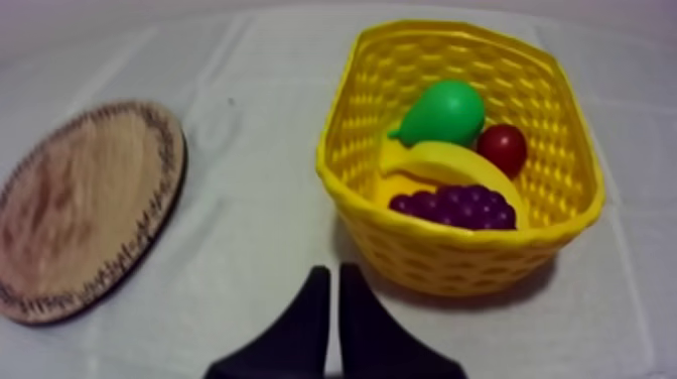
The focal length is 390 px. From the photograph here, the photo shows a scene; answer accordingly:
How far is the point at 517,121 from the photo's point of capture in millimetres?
336

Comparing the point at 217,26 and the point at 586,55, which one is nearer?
the point at 586,55

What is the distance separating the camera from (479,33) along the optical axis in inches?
12.26

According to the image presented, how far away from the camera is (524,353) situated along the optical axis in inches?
9.33

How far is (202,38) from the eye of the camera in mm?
533

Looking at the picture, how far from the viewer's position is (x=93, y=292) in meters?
0.272

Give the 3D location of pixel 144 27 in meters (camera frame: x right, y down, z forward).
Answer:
(-0.369, -0.294, 0.590)

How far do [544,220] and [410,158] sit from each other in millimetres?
123

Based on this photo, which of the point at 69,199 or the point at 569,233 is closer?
the point at 569,233

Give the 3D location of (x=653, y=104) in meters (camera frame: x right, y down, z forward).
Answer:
(0.411, -0.118, 0.404)

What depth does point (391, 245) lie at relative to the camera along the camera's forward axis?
0.691ft

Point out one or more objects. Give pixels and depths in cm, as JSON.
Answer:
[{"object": "small red fruit", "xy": [502, 147], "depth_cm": 31.2}, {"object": "green pear", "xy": [444, 114], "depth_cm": 31.9}, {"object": "banana", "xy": [444, 161], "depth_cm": 31.2}, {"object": "yellow basket", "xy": [454, 257], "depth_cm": 20.0}]

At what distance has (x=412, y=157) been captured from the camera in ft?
1.076

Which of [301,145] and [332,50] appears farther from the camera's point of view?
[332,50]

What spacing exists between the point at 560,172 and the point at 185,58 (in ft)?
1.605

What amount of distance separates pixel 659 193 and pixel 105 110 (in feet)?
2.174

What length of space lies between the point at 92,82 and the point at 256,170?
377 mm

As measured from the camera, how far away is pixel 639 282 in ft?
0.846
